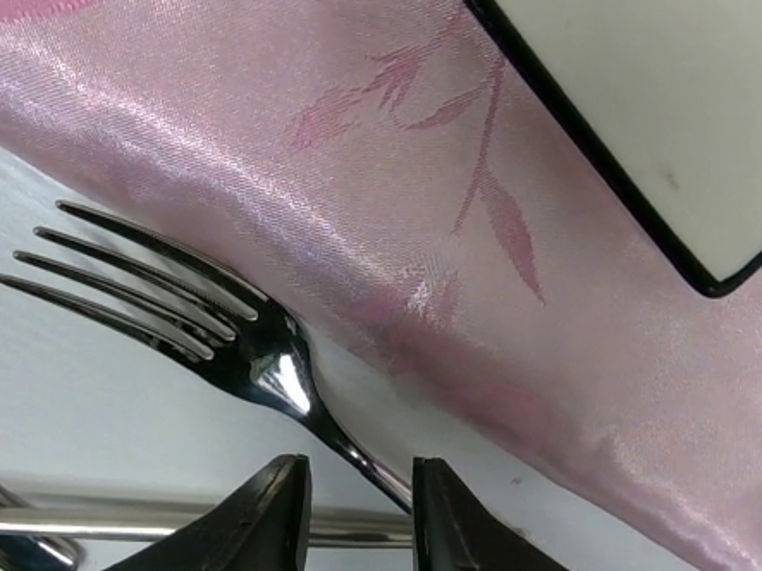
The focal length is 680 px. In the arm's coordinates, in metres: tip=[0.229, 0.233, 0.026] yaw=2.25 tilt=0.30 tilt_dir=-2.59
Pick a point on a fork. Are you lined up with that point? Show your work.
Fork: at (234, 337)
Going straight down, the gripper lands at: (358, 434)
Offset right in the image ≈ -0.026 m
Offset up in the image ≈ 0.027 m
Image right, in the arm's axes = (cos(yaw), sin(yaw)) = (cos(2.25), sin(2.25)) = (-0.628, 0.778)
Image up, in the arm's axes = (-sin(yaw), cos(yaw)) = (-0.778, -0.628)
Move = offset right · image right + offset up · image up = -0.026 · (-0.628, 0.778) + 0.027 · (-0.778, -0.628) = (-0.005, -0.037) m
Goal = tip + move = (0.229, 0.233) + (-0.005, -0.037) = (0.224, 0.196) m
Distance to move = √((-0.005)² + (-0.037)²) = 0.037 m
Lined up (within 0.02 m)? 0.037 ≥ 0.02, so no
